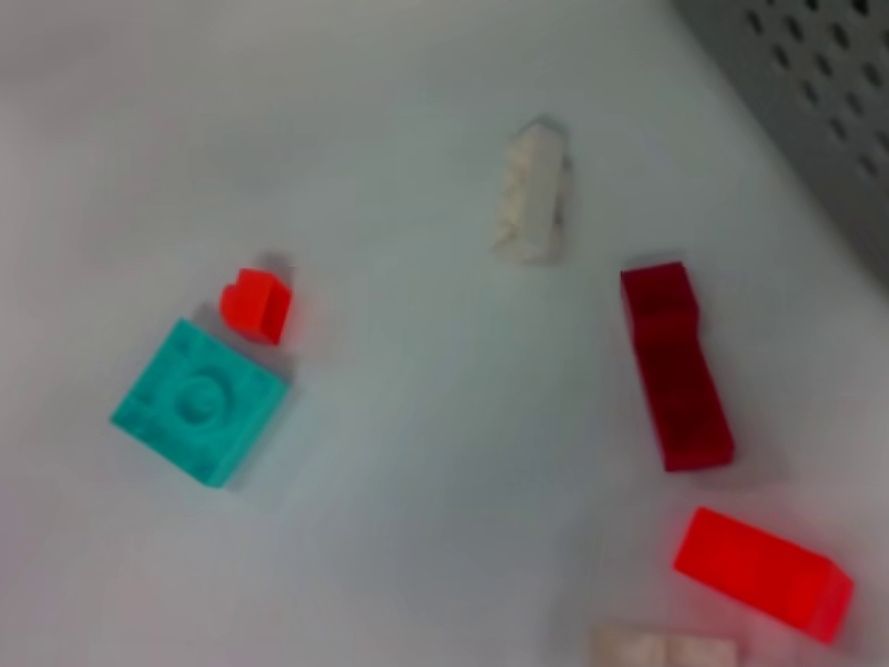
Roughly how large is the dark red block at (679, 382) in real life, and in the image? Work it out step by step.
True size ≈ 5.1 cm
Edge pixels: (649, 265), (701, 468)
Apparent size = √((701 − 649)² + (468 − 265)²) = 210 px
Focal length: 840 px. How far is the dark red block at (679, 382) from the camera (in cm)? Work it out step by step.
Distance = focal length × true size ÷ apparent size = 840 × 5.1 ÷ 210 = 20.4 cm
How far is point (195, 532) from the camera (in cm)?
21.4
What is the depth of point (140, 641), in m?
0.208
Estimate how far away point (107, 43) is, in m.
0.252
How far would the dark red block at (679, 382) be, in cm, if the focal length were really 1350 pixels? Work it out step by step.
Distance = focal length × true size ÷ apparent size = 1350 × 5.1 ÷ 210 = 32.8 cm
